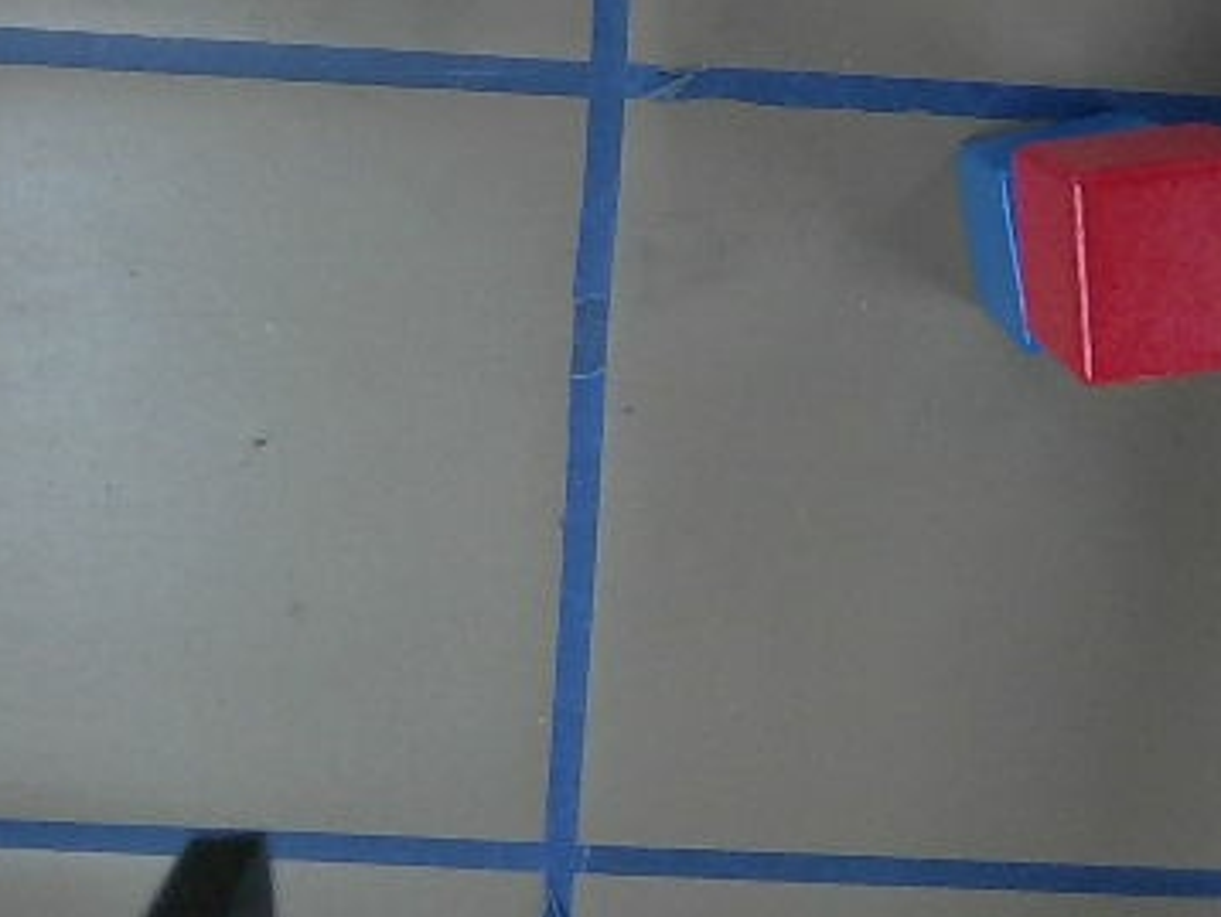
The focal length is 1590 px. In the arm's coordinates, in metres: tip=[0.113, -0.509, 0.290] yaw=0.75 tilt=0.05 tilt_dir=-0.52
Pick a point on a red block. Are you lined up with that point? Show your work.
Red block: pixel (1154, 230)
Spot straight below the gripper: (656, 329)
Offset right in the picture ≈ 0.108 m
Offset up in the picture ≈ 0.038 m
Picture right, in the arm's axes = (cos(yaw), sin(yaw)) = (cos(0.75), sin(0.75)) = (0.732, 0.682)
Picture up, in the arm's axes = (-sin(yaw), cos(yaw)) = (-0.682, 0.732)
Move = offset right · picture right + offset up · picture up = 0.108 · (0.732, 0.682) + 0.038 · (-0.682, 0.732) = (0.053, 0.101) m
Target = tip + move = (0.113, -0.509) + (0.053, 0.101) = (0.166, -0.408) m
Length of the move = √(0.053² + 0.101²) = 0.114 m
Lined up (within 0.02 m)? 0.114 ≥ 0.02, so no
